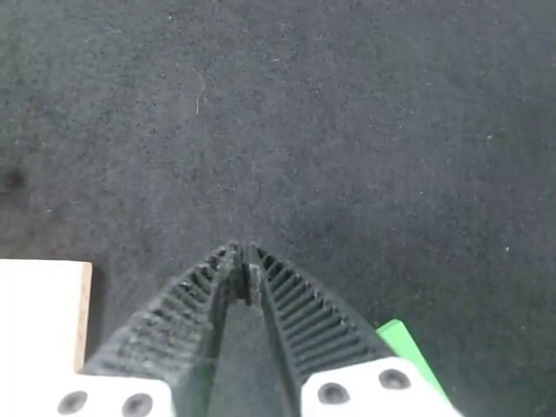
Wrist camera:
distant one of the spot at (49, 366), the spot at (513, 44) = the spot at (513, 44)
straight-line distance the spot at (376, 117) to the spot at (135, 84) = 0.106 m
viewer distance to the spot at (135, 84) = 0.173 m
